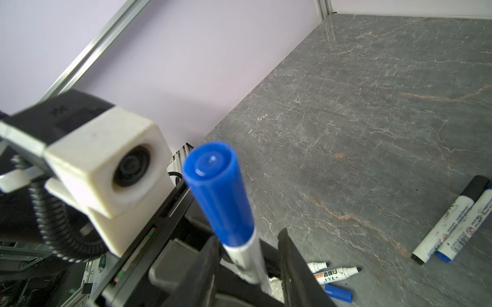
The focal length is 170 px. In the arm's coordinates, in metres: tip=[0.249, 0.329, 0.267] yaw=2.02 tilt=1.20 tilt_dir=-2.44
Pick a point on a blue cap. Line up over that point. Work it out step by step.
Blue cap: at (335, 292)
Going straight down, the gripper lands at: (261, 250)
Error right in the picture ≈ -0.006 m, after correcting for the viewing angle (in raw pixels, the point is right of the landing spot)
Error up in the picture ≈ -0.022 m
Picture right, in the arm's axes = (cos(yaw), sin(yaw)) = (cos(2.02), sin(2.02)) = (-0.434, 0.901)
Picture up, in the arm's axes = (-sin(yaw), cos(yaw)) = (-0.901, -0.434)
Move = error right × picture right + error up × picture up = -0.006 × (-0.434, 0.901) + (-0.022) × (-0.901, -0.434) = (0.022, 0.004) m
Goal = tip + move = (0.249, 0.329) + (0.022, 0.004) = (0.271, 0.333) m
Length of the move = √(0.022² + 0.004²) = 0.022 m
Already lined up (within 0.02 m)? 0.022 ≥ 0.02, so no
